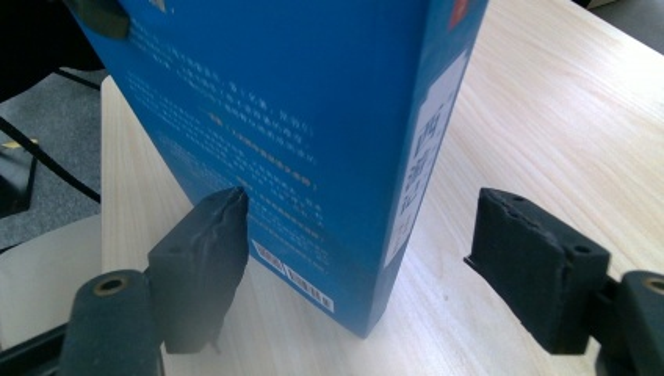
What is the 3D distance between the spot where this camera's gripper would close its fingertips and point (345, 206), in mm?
6

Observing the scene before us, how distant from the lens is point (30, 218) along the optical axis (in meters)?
1.13

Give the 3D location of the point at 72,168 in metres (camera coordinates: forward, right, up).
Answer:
(1.237, -0.947, 0.070)

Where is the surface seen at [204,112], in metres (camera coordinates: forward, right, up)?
(0.125, -0.047, 0.028)

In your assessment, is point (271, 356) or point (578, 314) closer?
point (578, 314)

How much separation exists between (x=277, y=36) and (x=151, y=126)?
0.457 feet

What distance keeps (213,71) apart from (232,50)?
1.7 centimetres

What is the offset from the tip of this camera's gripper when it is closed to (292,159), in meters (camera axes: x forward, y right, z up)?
(-0.004, -0.021, 0.016)

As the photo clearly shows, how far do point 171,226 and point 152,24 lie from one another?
8.36 inches

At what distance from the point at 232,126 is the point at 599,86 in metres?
0.40

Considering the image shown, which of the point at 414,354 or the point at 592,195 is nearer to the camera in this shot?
the point at 414,354

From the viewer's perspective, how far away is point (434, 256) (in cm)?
25.8

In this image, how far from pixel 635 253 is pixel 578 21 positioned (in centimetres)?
31.9

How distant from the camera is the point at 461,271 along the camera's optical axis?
250 millimetres

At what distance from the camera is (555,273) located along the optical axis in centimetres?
6.9

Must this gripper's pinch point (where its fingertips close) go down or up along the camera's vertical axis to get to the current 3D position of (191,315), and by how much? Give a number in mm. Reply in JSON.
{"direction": "down", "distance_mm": 18}

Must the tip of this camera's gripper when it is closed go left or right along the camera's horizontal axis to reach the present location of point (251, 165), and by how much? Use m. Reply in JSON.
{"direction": "left", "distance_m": 0.040}

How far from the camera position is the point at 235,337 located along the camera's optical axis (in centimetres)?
23.2

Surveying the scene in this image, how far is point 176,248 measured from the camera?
65mm

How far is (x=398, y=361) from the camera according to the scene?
218 mm

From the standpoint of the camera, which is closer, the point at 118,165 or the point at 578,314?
the point at 578,314

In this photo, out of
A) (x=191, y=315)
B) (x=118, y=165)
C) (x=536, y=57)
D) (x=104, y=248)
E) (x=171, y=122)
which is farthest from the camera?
(x=536, y=57)

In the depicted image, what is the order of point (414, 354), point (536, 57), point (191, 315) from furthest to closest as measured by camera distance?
point (536, 57)
point (414, 354)
point (191, 315)

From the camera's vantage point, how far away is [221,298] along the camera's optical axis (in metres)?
0.08

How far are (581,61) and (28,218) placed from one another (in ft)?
4.98

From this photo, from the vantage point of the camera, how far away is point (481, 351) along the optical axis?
21.9 centimetres

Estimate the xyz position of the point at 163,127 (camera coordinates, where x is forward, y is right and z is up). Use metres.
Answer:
(0.169, -0.083, 0.030)
